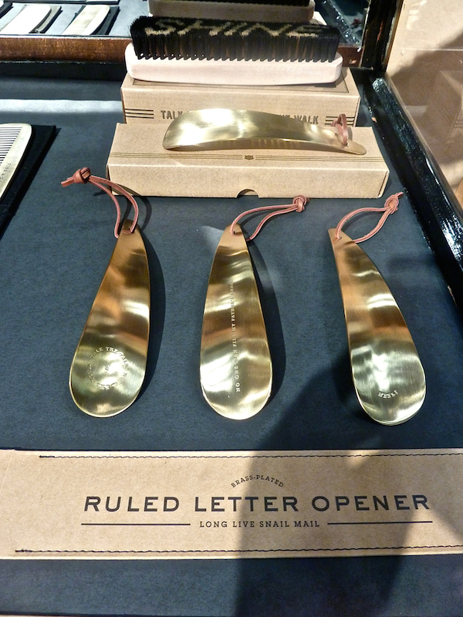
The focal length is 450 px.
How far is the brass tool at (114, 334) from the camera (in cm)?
29.6
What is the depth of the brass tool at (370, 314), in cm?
30.0
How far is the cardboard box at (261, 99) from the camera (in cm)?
45.5
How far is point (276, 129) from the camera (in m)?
0.377
